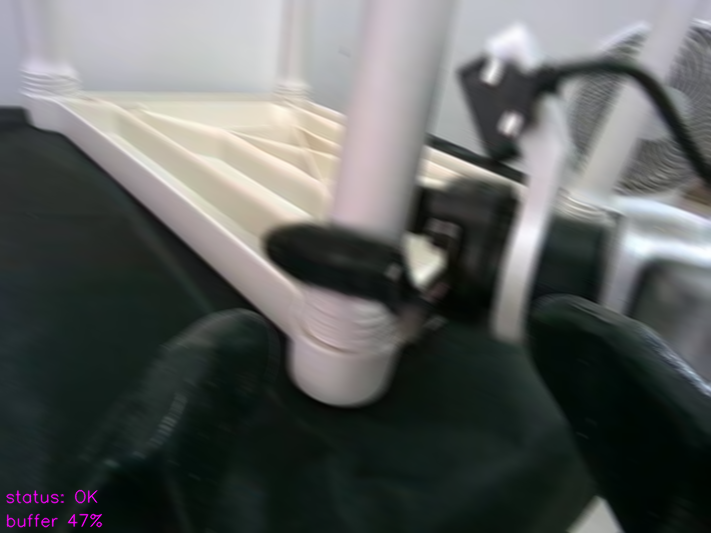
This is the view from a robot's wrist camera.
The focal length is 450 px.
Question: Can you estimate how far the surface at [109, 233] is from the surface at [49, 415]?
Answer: 14.4 cm.

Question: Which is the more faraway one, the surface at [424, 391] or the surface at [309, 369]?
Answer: The surface at [424, 391].

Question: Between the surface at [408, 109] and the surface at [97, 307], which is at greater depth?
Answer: The surface at [97, 307].

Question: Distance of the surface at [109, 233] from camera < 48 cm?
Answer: Yes.

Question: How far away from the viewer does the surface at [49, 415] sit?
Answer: 16.0 cm.

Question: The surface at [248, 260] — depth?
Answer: 24.1 cm.

